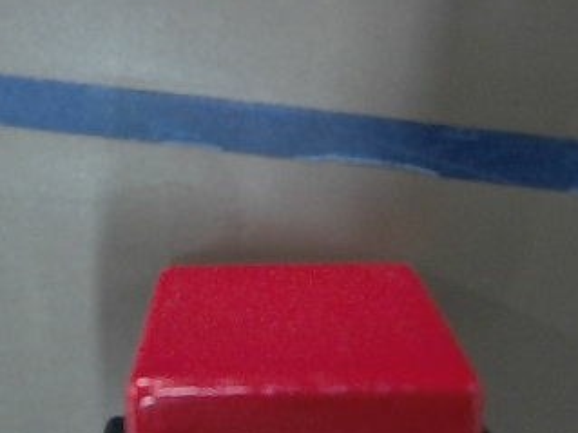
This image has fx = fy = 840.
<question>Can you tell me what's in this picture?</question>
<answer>A shiny red block-like object sits close to the camera at the bottom, with a strip of blue tape crossing the greyish surface behind it.</answer>
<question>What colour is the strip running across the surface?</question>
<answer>Blue</answer>
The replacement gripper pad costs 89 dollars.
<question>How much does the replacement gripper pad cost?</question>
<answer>The replacement gripper pad costs 89 dollars.</answer>
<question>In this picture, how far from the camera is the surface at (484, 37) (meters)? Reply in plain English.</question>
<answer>0.156 metres, roughly.</answer>
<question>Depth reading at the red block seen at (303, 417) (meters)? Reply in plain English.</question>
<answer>Approximately 0.121 metres.</answer>
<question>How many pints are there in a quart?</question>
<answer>Two pints</answer>
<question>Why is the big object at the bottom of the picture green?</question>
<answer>It's actually red, not green.</answer>
